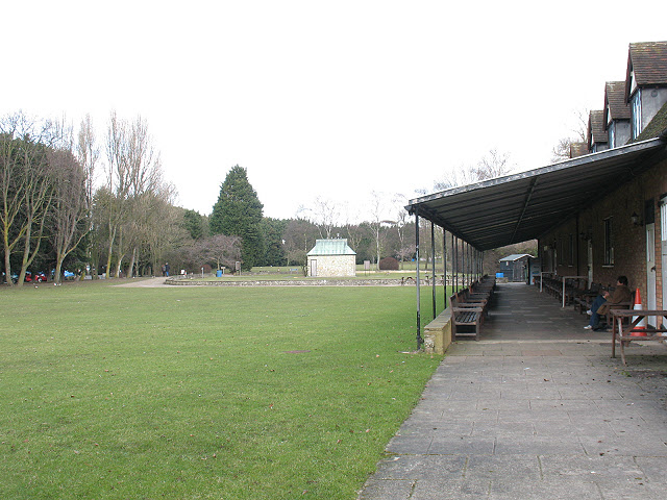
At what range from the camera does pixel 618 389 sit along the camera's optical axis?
6.77m

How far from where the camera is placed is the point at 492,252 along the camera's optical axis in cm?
5122

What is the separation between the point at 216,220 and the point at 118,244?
22745 millimetres

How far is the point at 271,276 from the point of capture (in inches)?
2366

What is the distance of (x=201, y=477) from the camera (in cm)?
423

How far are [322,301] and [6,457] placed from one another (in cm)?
2058

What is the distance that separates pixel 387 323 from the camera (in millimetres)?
15305

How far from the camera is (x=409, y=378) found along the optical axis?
7676 millimetres

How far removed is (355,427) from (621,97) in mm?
12958

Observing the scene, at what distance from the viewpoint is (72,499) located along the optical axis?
389 centimetres

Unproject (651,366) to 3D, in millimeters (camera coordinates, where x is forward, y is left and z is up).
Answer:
(8109, -4482, -1636)

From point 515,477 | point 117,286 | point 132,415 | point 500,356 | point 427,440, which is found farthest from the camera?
point 117,286

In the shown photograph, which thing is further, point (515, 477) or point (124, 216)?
point (124, 216)

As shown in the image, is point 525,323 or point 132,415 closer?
point 132,415

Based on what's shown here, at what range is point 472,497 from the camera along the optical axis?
377 cm

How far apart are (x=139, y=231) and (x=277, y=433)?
175 feet

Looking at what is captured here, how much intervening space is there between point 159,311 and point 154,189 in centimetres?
3761

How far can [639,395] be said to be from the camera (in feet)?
21.1

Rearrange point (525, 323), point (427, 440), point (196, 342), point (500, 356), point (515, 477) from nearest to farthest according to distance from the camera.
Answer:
point (515, 477), point (427, 440), point (500, 356), point (196, 342), point (525, 323)

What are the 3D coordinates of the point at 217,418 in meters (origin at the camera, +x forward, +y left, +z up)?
(5.93, 1.20, -1.73)

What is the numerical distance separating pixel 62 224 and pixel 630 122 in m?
40.4

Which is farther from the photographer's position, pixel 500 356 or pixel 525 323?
pixel 525 323

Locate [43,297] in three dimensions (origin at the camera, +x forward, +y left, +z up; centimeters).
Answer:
(3089, 1556, -254)
